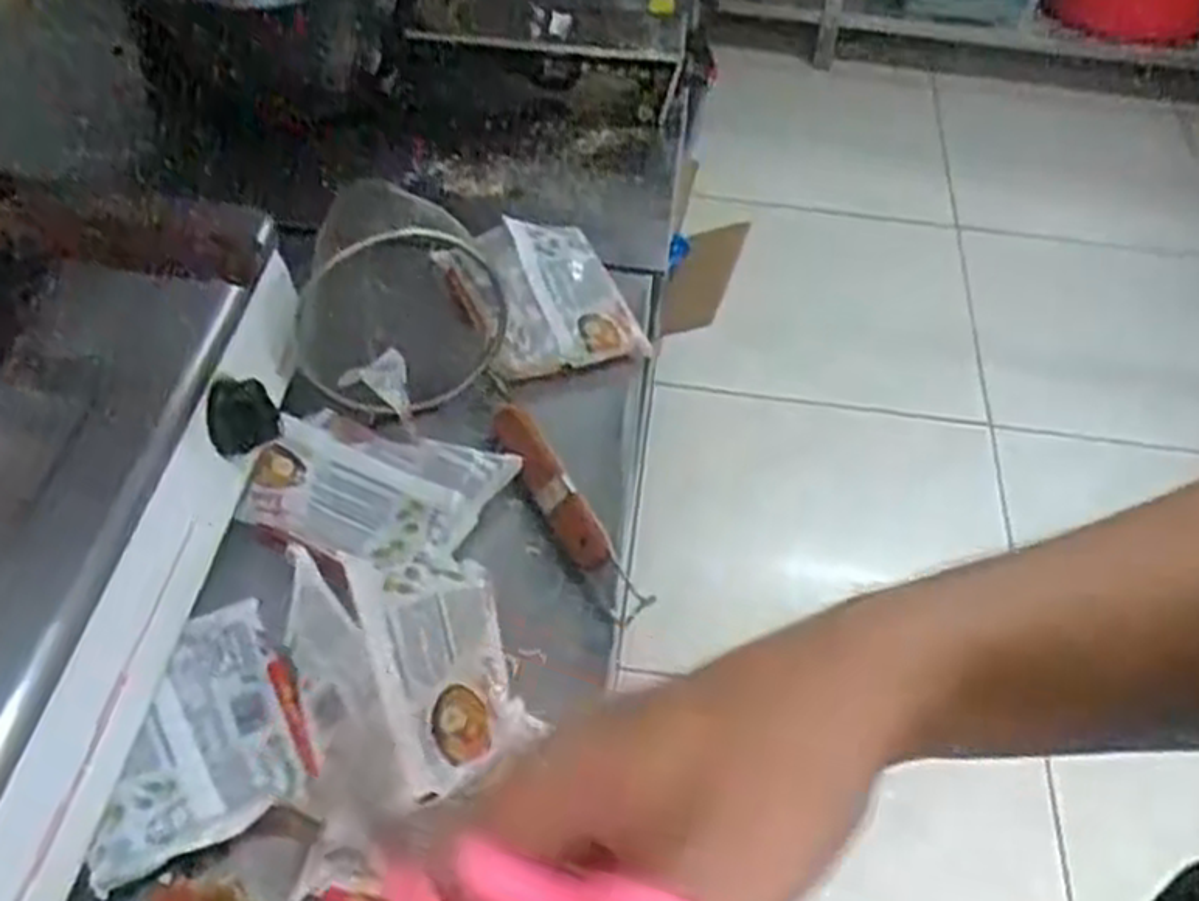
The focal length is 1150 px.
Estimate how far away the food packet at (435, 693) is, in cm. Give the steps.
Edge pixels: (349, 556), (438, 799)
Real size ≈ 12.8 cm
Apparent size = √((438 - 349)² + (799 - 556)²) = 259 px
Distance from the camera = focal length · real size / apparent size = 1150 · 12.8 / 259 = 56.8 cm
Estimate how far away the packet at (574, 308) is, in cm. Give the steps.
Edge pixels: (505, 215), (536, 378)
Real size ≈ 12.0 cm
Apparent size = √((536 - 505)² + (378 - 215)²) = 166 px
Distance from the camera = focal length · real size / apparent size = 1150 · 12.0 / 166 = 83.1 cm
